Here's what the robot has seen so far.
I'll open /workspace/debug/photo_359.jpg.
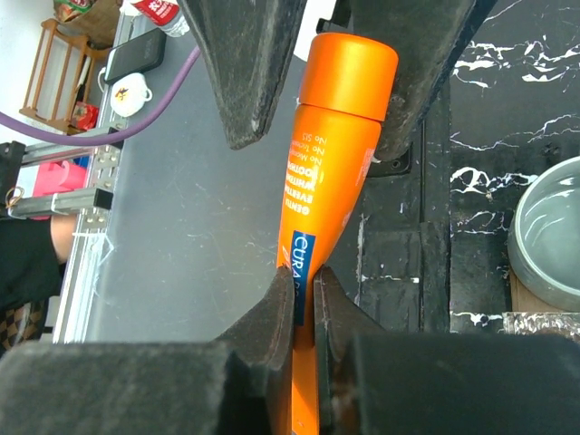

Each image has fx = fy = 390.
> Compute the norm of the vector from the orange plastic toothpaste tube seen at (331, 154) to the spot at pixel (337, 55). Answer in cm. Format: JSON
{"estimate_cm": 2.9}
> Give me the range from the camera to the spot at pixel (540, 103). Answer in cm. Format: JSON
{"estimate_cm": 36.4}
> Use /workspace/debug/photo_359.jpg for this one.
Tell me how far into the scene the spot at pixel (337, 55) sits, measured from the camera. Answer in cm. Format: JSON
{"estimate_cm": 11.4}
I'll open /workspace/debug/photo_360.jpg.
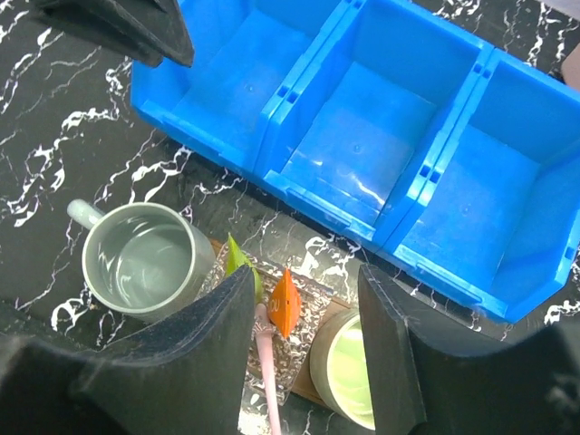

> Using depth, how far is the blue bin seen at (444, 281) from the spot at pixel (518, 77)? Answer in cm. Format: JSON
{"estimate_cm": 23.0}
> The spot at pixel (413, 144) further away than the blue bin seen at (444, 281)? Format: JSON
{"estimate": true}
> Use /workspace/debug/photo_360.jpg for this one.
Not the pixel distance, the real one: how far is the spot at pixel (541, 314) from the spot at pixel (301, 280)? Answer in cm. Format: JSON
{"estimate_cm": 30.8}
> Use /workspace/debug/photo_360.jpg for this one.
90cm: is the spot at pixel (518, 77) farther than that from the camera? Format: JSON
{"estimate": false}
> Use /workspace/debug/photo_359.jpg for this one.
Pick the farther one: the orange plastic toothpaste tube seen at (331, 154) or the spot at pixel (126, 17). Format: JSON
{"estimate": "spot at pixel (126, 17)"}
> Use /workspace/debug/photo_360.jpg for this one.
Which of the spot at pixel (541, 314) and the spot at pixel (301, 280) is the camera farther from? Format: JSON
{"estimate": "spot at pixel (541, 314)"}
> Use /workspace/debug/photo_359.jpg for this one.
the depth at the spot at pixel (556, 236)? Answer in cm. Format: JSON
{"estimate_cm": 30.3}
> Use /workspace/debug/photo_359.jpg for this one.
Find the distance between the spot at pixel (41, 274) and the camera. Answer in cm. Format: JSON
{"estimate_cm": 87.6}
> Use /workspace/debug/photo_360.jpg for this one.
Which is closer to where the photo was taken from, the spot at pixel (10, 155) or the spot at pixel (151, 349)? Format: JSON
{"estimate": "spot at pixel (151, 349)"}
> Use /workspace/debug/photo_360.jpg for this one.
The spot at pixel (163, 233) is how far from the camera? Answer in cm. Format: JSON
{"estimate_cm": 40.7}
